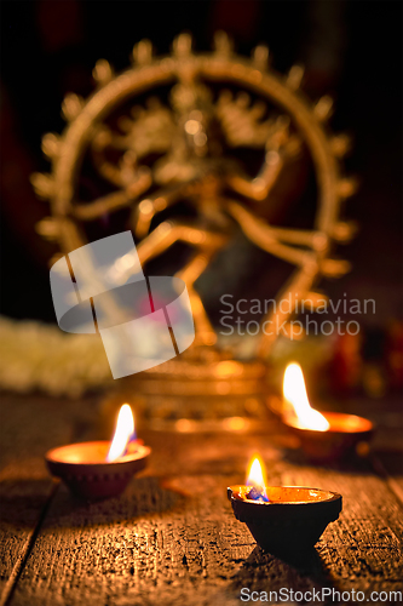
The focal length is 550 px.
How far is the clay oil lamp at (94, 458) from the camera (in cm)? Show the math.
Endpoints: (51, 473), (134, 420)
Physical span ≈ 8.0 cm
Span in the image = sqrt((134 - 51)^2 + (473 - 420)^2) = 98 px
Distance = focal length * physical span / span in the image = 550 * 8.0 / 98 = 44.9 cm
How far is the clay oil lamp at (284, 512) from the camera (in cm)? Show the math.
Endpoints: (227, 488), (324, 530)
Physical span ≈ 6.6 cm
Span in the image = sqrt((324 - 227)^2 + (530 - 488)^2) = 106 px
Distance = focal length * physical span / span in the image = 550 * 6.6 / 106 = 34.2 cm
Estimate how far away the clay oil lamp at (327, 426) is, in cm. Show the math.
Endpoints: (285, 369), (371, 437)
Physical span ≈ 11.1 cm
Span in the image = sqrt((371 - 285)^2 + (437 - 369)^2) = 110 px
Distance = focal length * physical span / span in the image = 550 * 11.1 / 110 = 55.5 cm
